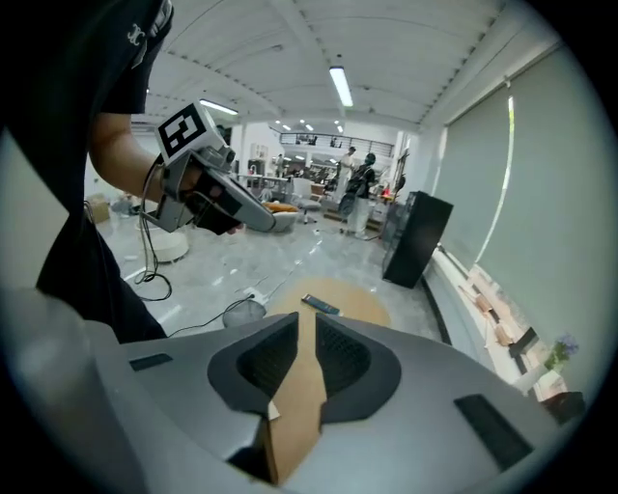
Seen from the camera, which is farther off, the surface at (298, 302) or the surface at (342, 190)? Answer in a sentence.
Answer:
The surface at (342, 190) is the more distant one.
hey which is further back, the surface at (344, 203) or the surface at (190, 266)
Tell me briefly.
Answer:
Farther: the surface at (344, 203)
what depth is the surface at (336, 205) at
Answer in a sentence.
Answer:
That's 13.5 ft.
